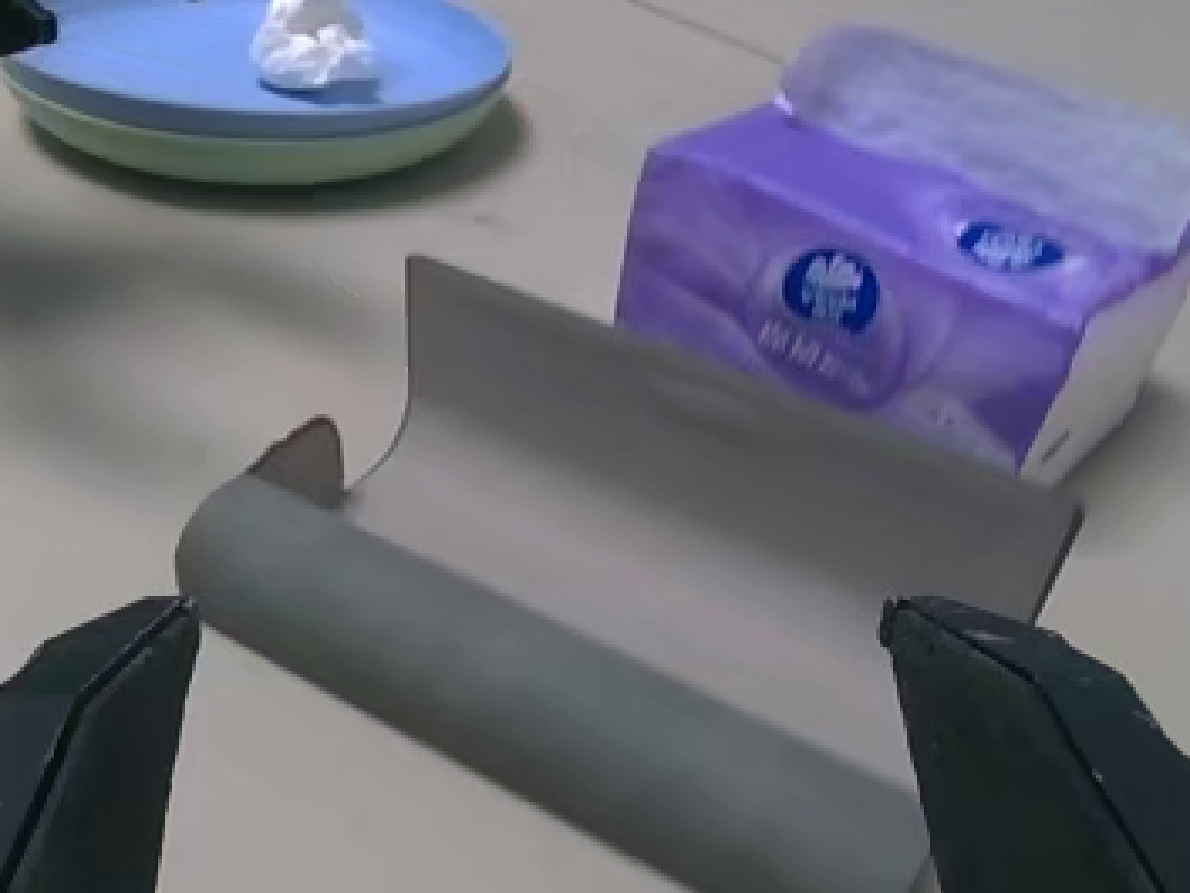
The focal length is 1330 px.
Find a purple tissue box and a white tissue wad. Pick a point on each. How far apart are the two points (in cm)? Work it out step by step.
Purple tissue box: pixel (807, 261), depth ≈ 32.5 cm
White tissue wad: pixel (1114, 170), depth ≈ 31.5 cm
Gap across the image ≈ 7.4 cm
Depth gap = 32.5 - 31.5 = 1.0 cm
Straight-line distance = √(gap across the image² + depth gap²) = √(7.4² + 1.0²) = 7.5 cm
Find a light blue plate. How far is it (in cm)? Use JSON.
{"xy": [139, 58], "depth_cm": 52.5}
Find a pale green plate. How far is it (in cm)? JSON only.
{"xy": [193, 160], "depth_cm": 43.3}
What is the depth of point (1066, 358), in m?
0.290
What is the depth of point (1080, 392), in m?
0.308
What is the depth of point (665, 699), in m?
0.230
